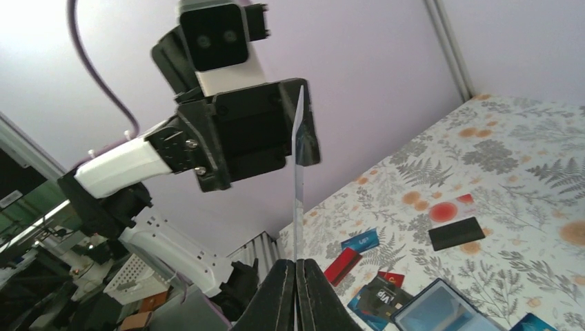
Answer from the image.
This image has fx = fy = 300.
How far away from the viewer does pixel (134, 296) sit? Measure in metres.
about 0.946 m
Okay, how far behind pixel (185, 242) does pixel (370, 240) sit? Measure in metres.
about 0.124 m
how far away is pixel (485, 283) from the camera in this shot
Measure in metres.
about 0.438 m
From this vantage point, how far off is pixel (438, 138)? Measure in metres.
about 0.783 m
dist pixel (185, 242) to pixel (370, 240)? Measure in metres.
about 0.374 m
Is pixel (470, 286) in front of pixel (332, 97), as seen from the camera?
yes
